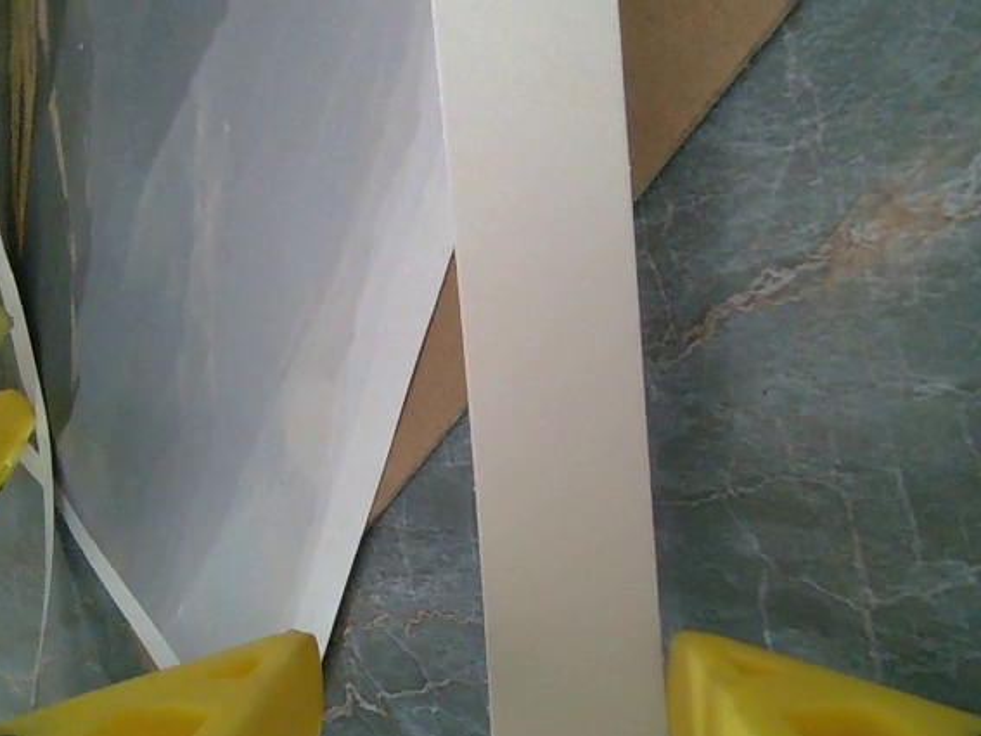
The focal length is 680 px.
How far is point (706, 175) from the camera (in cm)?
10.2
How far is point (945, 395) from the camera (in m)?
0.09
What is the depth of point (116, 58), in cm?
20.6
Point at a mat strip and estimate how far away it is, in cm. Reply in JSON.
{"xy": [545, 433], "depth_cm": 9.2}
